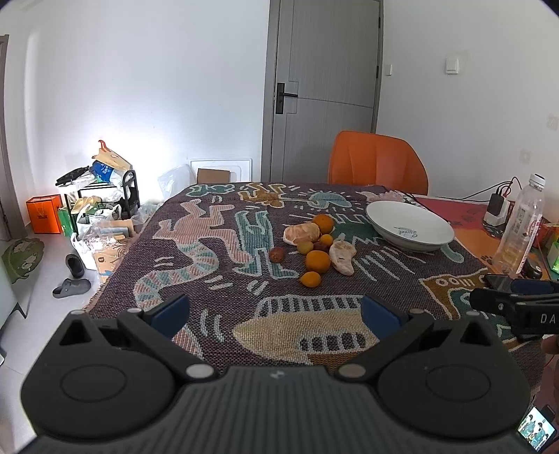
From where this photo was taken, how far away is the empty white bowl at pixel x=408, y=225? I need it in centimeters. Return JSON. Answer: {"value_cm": 54.3}
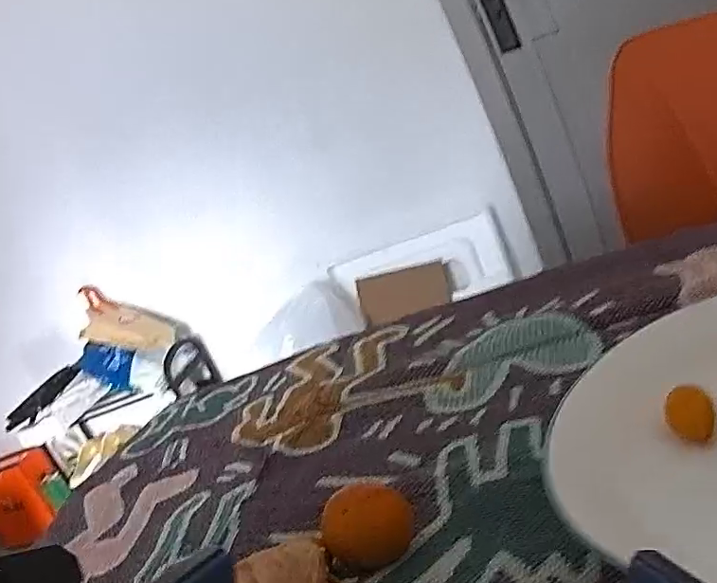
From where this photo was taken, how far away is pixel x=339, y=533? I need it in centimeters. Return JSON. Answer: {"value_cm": 30.2}
